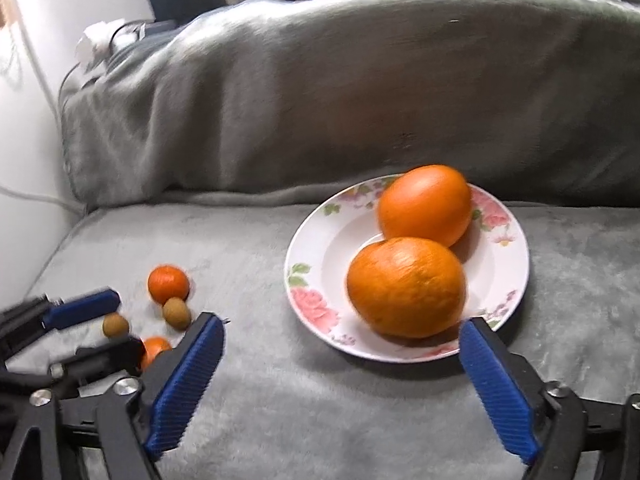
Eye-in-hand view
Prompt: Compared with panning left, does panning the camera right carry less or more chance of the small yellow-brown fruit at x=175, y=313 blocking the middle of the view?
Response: less

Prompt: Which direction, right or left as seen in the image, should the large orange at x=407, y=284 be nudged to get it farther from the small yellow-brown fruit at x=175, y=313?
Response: right

